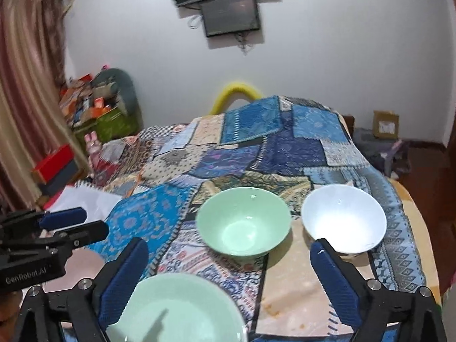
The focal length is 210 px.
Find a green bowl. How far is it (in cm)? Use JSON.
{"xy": [243, 221], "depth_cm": 36.5}
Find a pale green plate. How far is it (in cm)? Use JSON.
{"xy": [180, 335], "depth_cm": 20.9}
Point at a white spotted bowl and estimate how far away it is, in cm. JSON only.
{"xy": [344, 219], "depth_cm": 31.9}
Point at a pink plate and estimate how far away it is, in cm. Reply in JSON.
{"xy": [82, 261], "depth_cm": 29.7}
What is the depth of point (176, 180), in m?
0.504
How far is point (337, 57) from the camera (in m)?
1.135
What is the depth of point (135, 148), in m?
1.054
